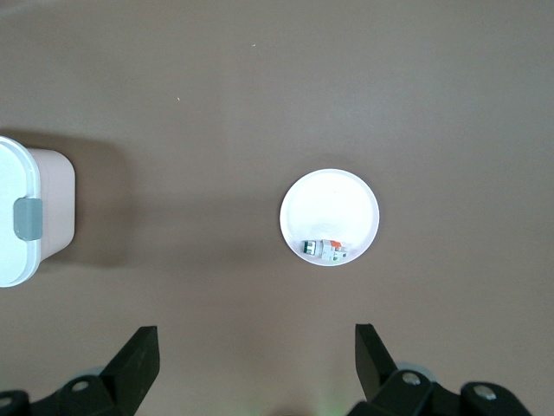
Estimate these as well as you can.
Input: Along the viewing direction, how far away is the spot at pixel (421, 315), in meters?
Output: around 0.668 m
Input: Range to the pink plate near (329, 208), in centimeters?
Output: around 63.3 cm
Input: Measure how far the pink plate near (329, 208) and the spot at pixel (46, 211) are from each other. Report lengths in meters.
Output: around 0.481 m
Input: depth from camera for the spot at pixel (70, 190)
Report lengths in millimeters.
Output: around 620 mm
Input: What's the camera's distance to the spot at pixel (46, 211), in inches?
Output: around 21.1 in
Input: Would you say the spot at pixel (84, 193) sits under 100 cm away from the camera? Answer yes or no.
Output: yes
